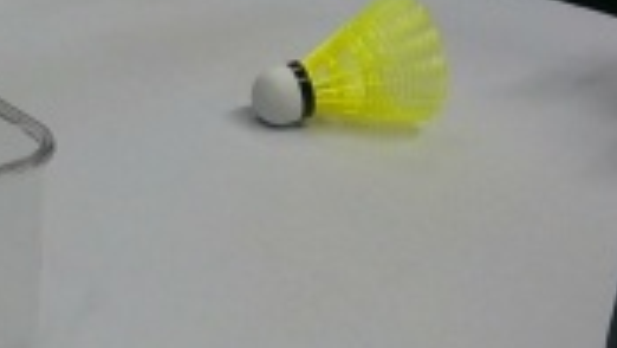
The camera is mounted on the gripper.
the point at column 115, row 79 ↔ the shuttlecock at column 356, row 69 distance	11.3cm.
closer: the shuttlecock at column 356, row 69 or the point at column 537, row 346	The point at column 537, row 346.
camera-to-point at column 246, row 275 distance	25.6cm.
more distant: the point at column 235, row 317 or the point at column 576, row 140	The point at column 576, row 140.
more remote of the point at column 115, row 79 and the point at column 402, row 268	The point at column 115, row 79.
the point at column 303, row 72 camera range	35.2cm.
